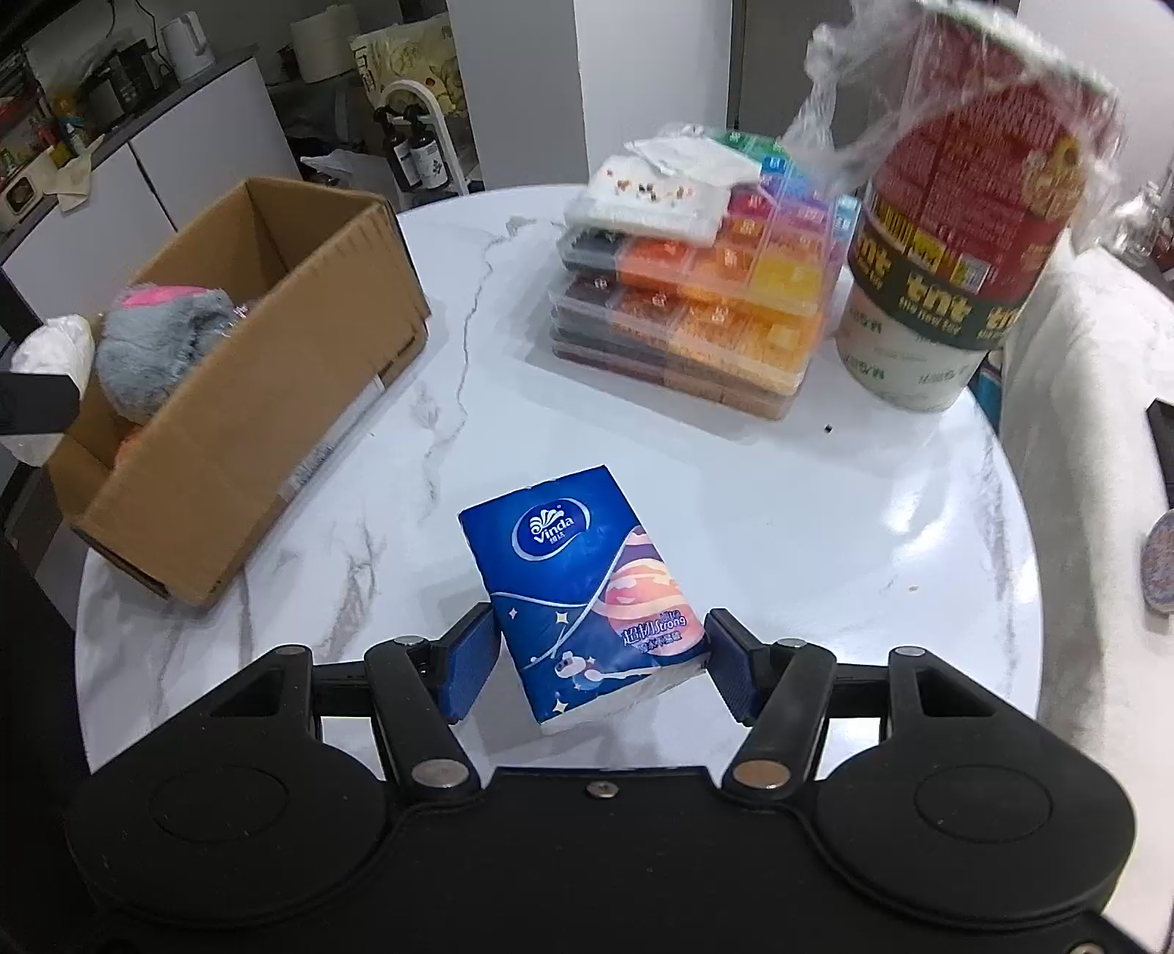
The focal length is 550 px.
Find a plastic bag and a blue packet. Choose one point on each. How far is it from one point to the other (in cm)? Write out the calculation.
Plastic bag: at (910, 61), depth ≈ 12.8 cm
Blue packet: at (596, 621), depth ≈ 13.0 cm
Difference across the image ≈ 21.6 cm
Depth difference = 13.0 − 12.8 = 0.2 cm
Total distance = √(difference across the image² + depth difference²) = √(21.6² + 0.2²) = 21.6 cm
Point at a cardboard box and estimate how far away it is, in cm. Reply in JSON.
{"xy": [320, 260], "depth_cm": 19.6}
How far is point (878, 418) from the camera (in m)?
0.26
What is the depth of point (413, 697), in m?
0.07
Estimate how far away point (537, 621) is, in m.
0.13
